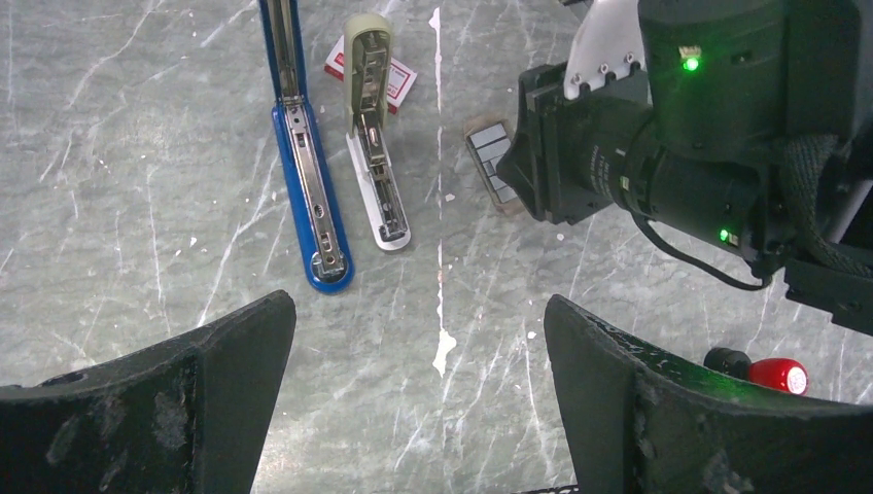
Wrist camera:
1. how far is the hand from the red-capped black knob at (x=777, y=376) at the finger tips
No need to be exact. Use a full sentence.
From the end effector fingertips to the red-capped black knob at (x=777, y=376) it is 15 in.
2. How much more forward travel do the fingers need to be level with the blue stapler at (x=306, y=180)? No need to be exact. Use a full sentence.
Measured along the approach axis, the fingertips are short of the blue stapler at (x=306, y=180) by 7 in.
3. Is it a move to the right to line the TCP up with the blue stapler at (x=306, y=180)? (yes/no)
no
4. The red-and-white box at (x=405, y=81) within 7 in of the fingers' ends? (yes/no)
no
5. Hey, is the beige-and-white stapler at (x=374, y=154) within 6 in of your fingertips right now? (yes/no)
no
